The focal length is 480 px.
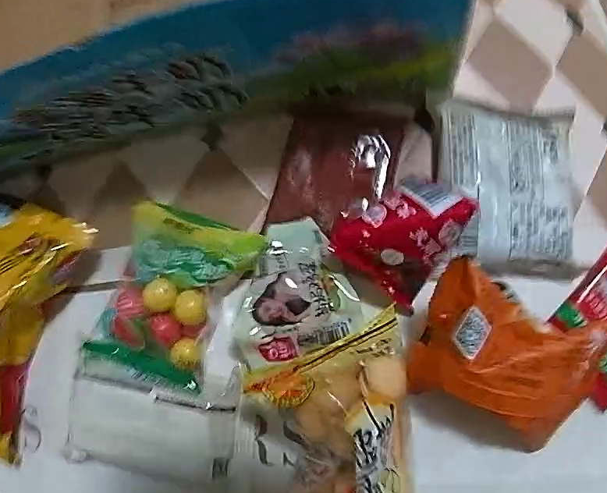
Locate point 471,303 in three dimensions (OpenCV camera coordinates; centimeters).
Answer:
(7.0, 2.1, 19.0)

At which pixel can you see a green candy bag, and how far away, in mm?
(172, 296), 236 mm

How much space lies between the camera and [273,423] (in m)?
0.237

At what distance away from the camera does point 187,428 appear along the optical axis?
0.780 feet

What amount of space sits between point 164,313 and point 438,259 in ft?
0.452

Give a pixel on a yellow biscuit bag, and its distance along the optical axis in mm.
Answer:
(349, 450), 192 mm

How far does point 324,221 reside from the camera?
0.810ft

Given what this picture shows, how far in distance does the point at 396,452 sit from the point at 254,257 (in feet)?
0.381

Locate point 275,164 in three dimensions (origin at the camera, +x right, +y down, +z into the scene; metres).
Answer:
(-0.014, -0.046, 0.264)

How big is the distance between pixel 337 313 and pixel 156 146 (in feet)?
0.478

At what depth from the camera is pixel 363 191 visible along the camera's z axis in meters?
0.248

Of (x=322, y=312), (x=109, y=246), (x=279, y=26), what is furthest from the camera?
(x=109, y=246)

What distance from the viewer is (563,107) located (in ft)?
0.830

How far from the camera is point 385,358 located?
216 millimetres

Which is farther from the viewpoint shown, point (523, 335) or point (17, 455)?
point (17, 455)

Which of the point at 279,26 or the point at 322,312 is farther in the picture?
the point at 322,312

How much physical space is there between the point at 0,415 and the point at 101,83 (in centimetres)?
20.5

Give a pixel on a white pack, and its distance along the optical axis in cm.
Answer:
[146,420], 23.6 cm

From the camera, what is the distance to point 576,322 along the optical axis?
22.2 cm

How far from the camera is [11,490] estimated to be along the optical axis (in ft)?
0.808
